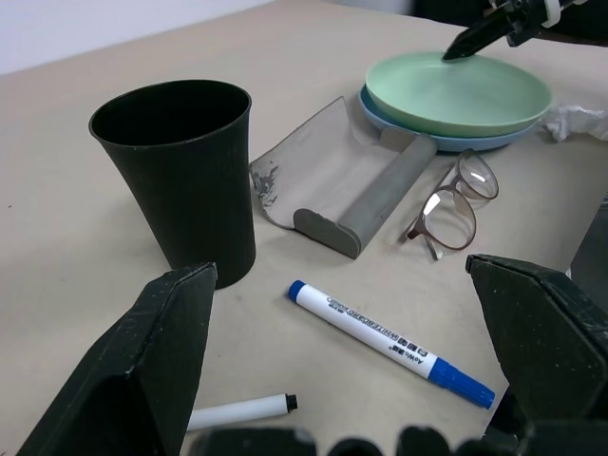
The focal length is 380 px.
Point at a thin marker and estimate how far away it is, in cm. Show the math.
Position in the image: (393, 346)
Endpoints: (290, 286), (492, 402)
Span in the image = √((492 − 290)² + (402 − 286)²) = 233 px
Real span ≈ 12.4 cm
Distance = focal length × real span ÷ span in the image = 380 × 12.4 ÷ 233 = 20.2 cm
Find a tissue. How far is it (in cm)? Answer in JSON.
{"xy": [562, 121], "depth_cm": 36.4}
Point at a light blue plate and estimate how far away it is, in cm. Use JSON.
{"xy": [381, 121], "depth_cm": 37.2}
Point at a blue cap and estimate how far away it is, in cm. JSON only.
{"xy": [444, 374], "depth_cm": 19.0}
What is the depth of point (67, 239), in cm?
28.1
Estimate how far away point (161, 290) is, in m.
0.08
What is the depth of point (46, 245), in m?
0.28
